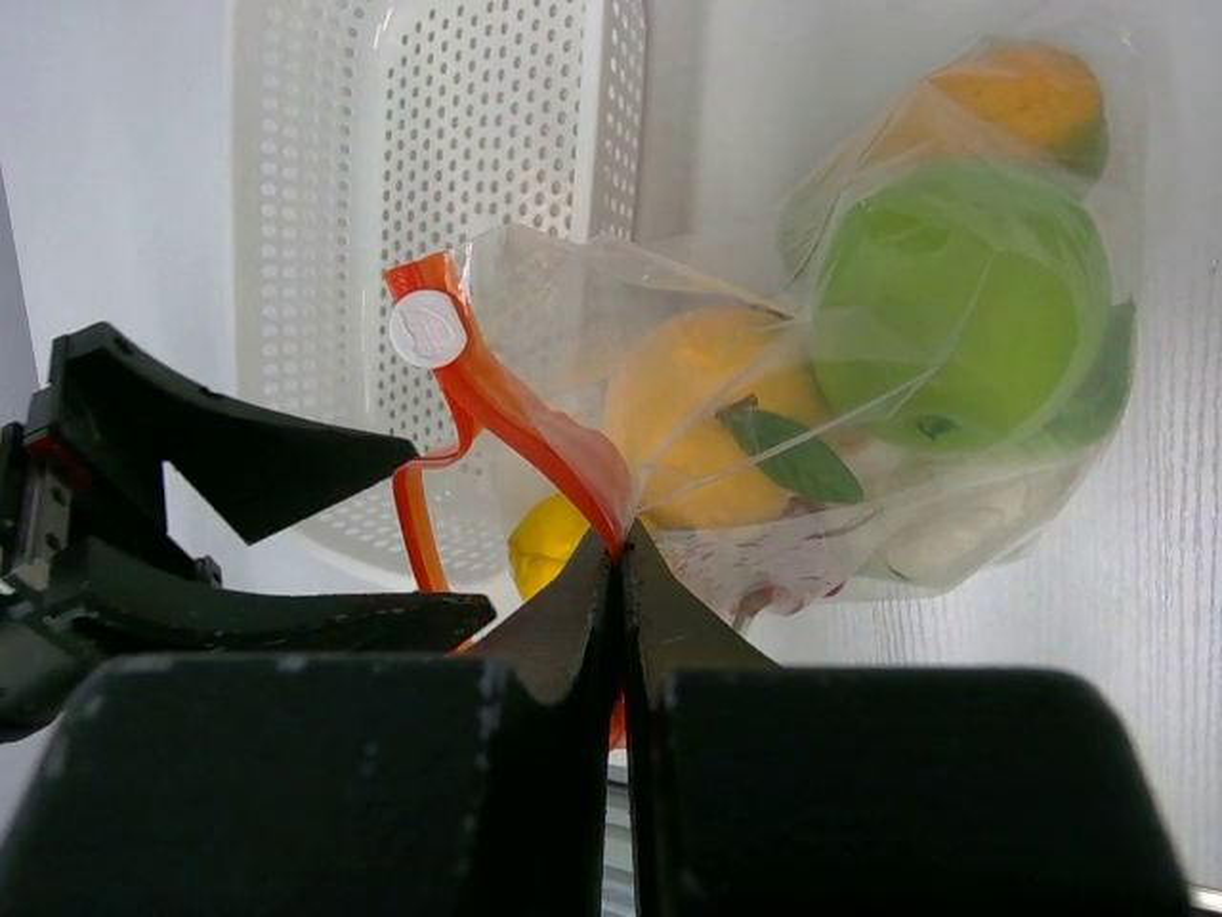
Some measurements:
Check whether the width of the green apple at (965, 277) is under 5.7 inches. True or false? true
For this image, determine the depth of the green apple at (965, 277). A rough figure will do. 30 centimetres
